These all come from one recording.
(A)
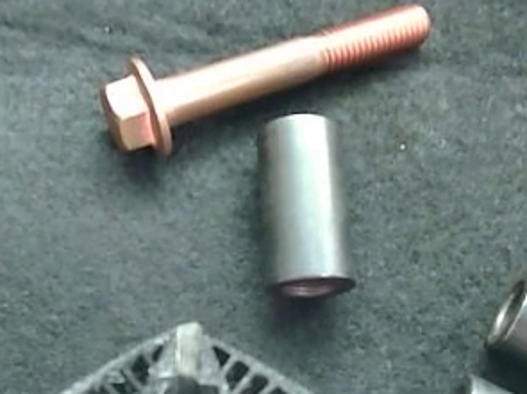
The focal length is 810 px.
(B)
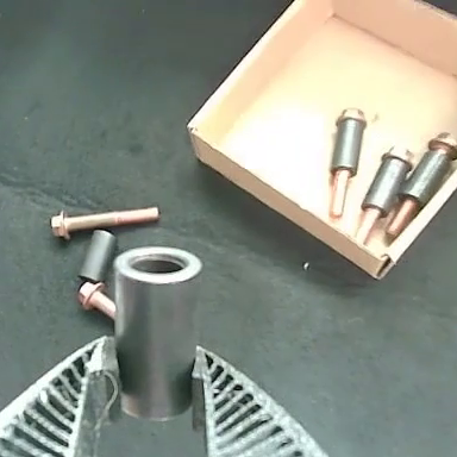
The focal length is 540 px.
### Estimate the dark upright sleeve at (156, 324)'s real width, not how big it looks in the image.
about 19 mm

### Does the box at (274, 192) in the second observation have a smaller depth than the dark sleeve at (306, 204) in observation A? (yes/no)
no

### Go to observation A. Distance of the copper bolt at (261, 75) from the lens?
about 162 mm

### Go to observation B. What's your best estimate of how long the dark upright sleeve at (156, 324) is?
about 41 mm

